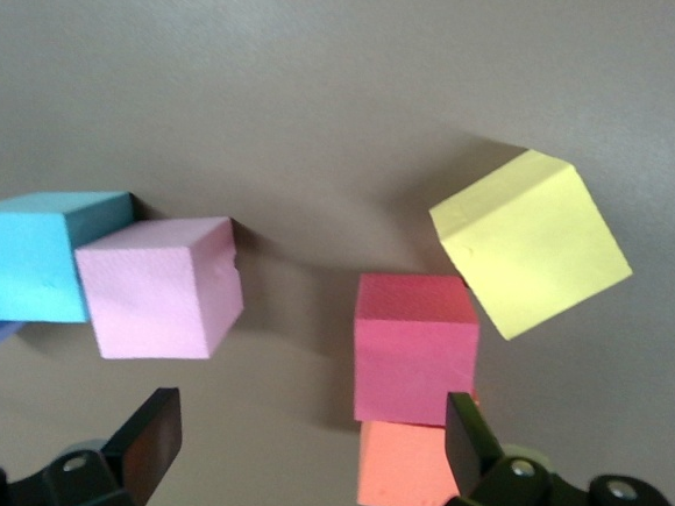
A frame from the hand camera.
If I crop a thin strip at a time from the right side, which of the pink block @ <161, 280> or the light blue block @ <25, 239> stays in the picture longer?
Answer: the light blue block
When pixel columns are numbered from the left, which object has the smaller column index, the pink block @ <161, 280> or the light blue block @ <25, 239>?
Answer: the light blue block
